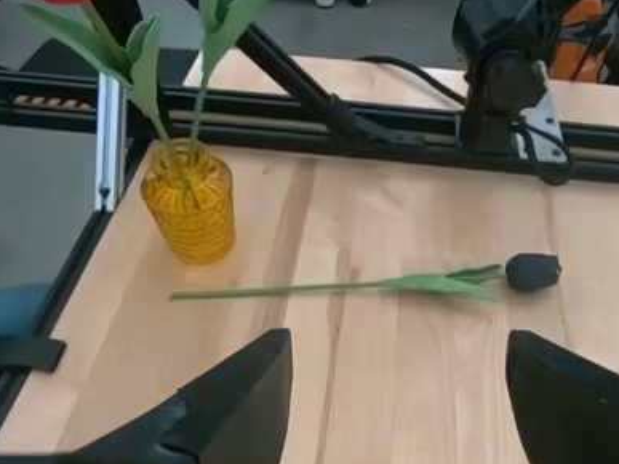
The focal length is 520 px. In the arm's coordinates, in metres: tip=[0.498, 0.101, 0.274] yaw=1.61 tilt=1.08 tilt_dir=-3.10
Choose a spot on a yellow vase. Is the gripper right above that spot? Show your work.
Yellow vase: at (187, 202)
Where the gripper would land: below the image
Gap right in the image ~ -0.146 m
Gap up in the image ~ 0.249 m
Image right, in the arm's axes = (cos(yaw), sin(yaw)) = (cos(1.61), sin(1.61)) = (-0.039, 0.999)
Image up, in the arm's axes = (-sin(yaw), cos(yaw)) = (-0.999, -0.039)
Move = gap right * image right + gap up * image up = -0.146 * (-0.039, 0.999) + 0.249 * (-0.999, -0.039) = (-0.243, -0.156) m
New position = tip + move = (0.498, 0.101) + (-0.243, -0.156) = (0.255, -0.055) m
Distance to move = sqrt((-0.243)**2 + (-0.156)**2) = 0.289 m
Lined up (within 0.02 m)? 0.289 >= 0.02, so no
